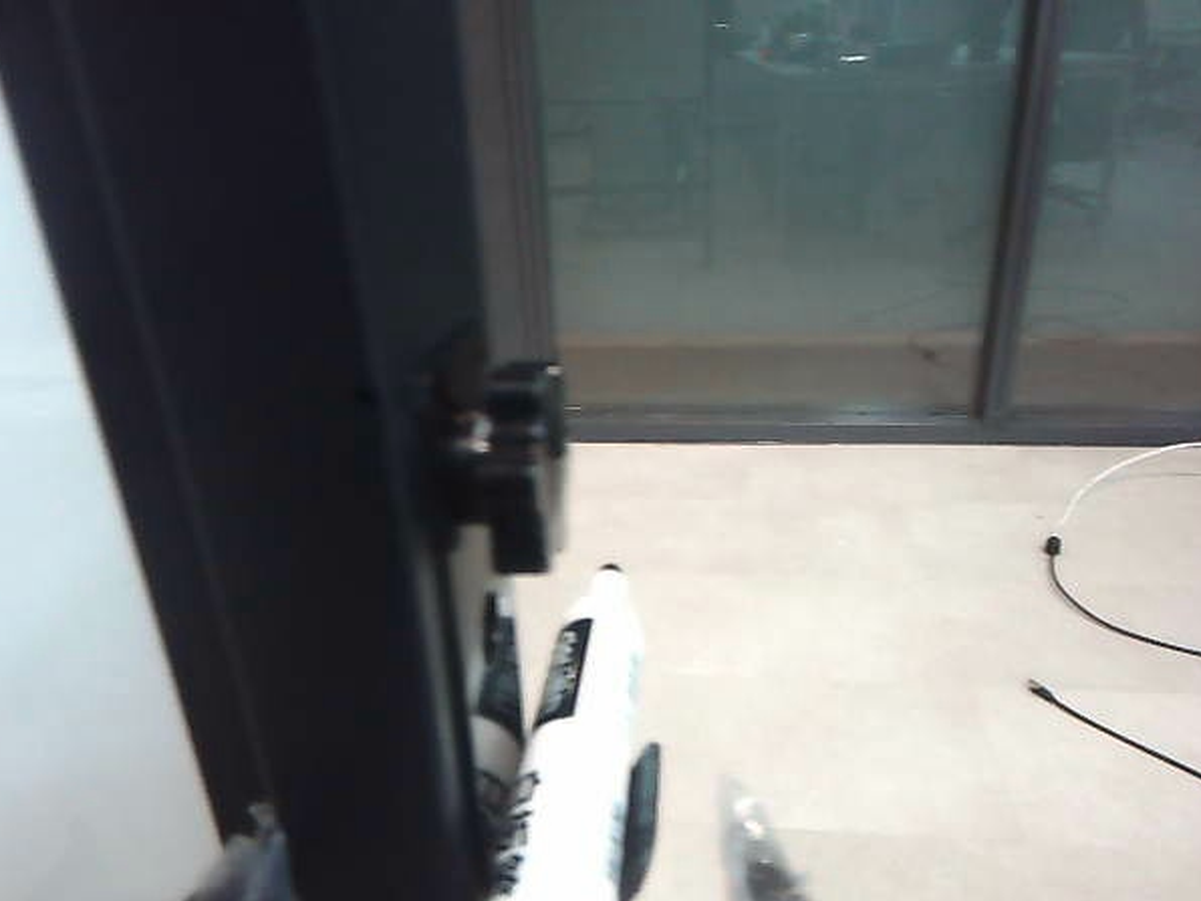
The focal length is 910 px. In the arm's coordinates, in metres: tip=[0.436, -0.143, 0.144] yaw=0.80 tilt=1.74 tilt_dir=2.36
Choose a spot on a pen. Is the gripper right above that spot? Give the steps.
Pen: pixel (565, 805)
Spot straight below the gripper: (510, 894)
Gap right in the image ≈ 0.005 m
Gap up in the image ≈ 0.013 m
Image right, in the arm's axes = (cos(yaw), sin(yaw)) = (cos(0.80), sin(0.80)) = (0.697, 0.717)
Image up, in the arm's axes = (-sin(yaw), cos(yaw)) = (-0.717, 0.697)
Move = gap right × image right + gap up × image up = 0.005 × (0.697, 0.717) + 0.013 × (-0.717, 0.697) = (-0.006, 0.013) m
Target = tip + move = (0.436, -0.143) + (-0.006, 0.013) = (0.430, -0.130) m
Distance to move = √((-0.006)² + 0.013²) = 0.014 m
Lined up (within 0.02 m)? 0.014 < 0.02, so yes
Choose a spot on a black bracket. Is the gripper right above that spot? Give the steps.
Black bracket: pixel (512, 454)
Spot straight below the gripper: (510, 894)
Gap right in the image ≈ 0.002 m
Gap up in the image ≈ 0.008 m
Image right, in the arm's axes = (cos(yaw), sin(yaw)) = (cos(0.80), sin(0.80)) = (0.697, 0.717)
Image up, in the arm's axes = (-sin(yaw), cos(yaw)) = (-0.717, 0.697)
Move = gap right × image right + gap up × image up = 0.002 × (0.697, 0.717) + 0.008 × (-0.717, 0.697) = (-0.004, 0.007) m
Target = tip + move = (0.436, -0.143) + (-0.004, 0.007) = (0.432, -0.136) m
Distance to move = √((-0.004)² + 0.007²) = 0.008 m
Lined up (within 0.02 m)? 0.008 < 0.02, so yes
